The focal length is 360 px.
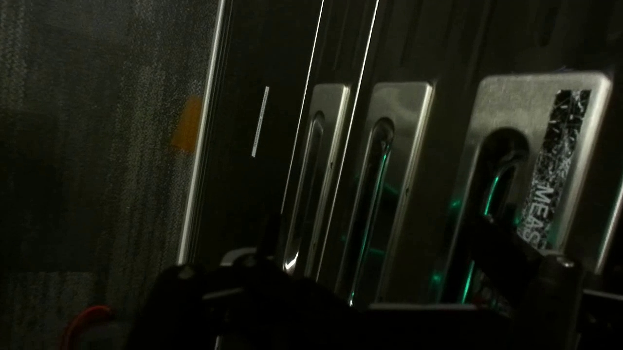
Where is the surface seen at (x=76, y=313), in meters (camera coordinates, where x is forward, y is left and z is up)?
(0.829, 0.549, -0.318)

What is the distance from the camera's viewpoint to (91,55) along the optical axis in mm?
745

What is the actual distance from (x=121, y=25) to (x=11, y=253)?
53.3 cm

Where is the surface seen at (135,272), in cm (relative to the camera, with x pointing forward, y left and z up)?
(87.3, 43.4, -23.4)

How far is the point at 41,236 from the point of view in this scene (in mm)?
765

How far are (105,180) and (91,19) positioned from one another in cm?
33.8

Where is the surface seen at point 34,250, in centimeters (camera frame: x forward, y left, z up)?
(76.4, 59.5, -15.7)

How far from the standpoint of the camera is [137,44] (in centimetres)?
78.0

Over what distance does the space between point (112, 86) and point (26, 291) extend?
0.481 meters

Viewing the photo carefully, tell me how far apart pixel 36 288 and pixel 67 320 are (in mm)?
105

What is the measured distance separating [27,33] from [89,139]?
8.80 inches

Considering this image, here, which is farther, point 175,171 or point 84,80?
point 175,171

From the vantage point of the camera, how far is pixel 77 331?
2.745ft

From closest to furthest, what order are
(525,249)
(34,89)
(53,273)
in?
(525,249), (34,89), (53,273)

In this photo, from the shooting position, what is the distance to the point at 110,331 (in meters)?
0.846

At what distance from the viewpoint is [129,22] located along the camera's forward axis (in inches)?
30.10

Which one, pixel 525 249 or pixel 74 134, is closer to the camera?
pixel 525 249

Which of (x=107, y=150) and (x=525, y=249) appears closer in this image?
(x=525, y=249)

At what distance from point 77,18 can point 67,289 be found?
58.8cm

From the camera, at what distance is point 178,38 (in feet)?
2.664

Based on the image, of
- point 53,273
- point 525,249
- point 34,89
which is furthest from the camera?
point 53,273

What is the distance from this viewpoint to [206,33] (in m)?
0.834

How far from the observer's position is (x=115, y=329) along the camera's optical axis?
2.806 feet
